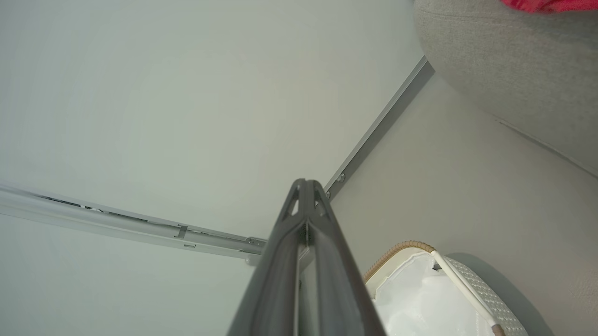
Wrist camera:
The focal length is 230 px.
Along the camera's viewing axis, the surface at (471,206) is 455 mm out.
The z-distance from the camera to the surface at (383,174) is 705 mm.
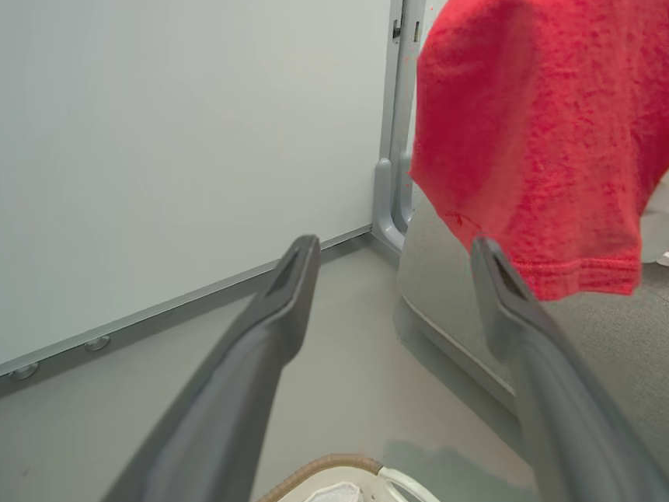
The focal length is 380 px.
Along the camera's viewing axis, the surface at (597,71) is 127 mm out.
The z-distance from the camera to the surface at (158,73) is 484 mm.
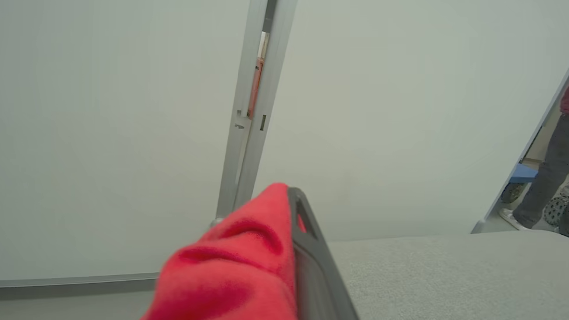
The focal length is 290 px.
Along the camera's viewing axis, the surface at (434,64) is 704 mm out.
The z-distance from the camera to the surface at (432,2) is 635 mm.
